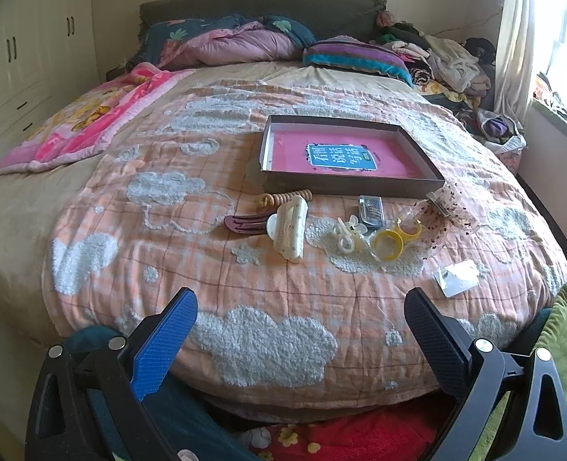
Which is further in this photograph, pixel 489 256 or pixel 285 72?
pixel 285 72

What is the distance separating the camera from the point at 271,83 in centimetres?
84.9

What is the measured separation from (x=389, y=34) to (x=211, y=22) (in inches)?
50.64

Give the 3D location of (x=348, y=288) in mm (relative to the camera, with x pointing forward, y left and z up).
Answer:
(268, -71, -64)

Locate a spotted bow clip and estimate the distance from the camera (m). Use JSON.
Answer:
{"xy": [447, 207], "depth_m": 0.279}

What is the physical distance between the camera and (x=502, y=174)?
0.45 metres

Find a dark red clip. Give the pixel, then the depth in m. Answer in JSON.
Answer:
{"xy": [244, 223], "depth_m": 0.320}

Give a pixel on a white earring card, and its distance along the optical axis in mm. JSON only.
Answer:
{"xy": [457, 277], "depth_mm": 264}

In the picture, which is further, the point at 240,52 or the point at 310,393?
the point at 240,52

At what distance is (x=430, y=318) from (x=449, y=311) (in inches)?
8.89

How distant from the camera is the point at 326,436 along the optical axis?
0.24m

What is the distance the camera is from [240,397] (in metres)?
0.24

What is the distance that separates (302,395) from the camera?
236 mm

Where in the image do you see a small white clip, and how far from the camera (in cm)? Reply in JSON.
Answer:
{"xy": [350, 236], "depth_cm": 29.4}

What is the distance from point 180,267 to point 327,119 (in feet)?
1.38

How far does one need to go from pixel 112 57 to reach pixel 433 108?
290.2 centimetres

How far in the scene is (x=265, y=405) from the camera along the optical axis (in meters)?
0.26

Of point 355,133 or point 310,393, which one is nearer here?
point 310,393

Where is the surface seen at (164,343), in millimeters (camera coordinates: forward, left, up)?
(81, 45, -42)

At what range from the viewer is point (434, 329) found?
0.08 metres

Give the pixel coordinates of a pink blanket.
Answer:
(90, 121)

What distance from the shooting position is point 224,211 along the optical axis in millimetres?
337
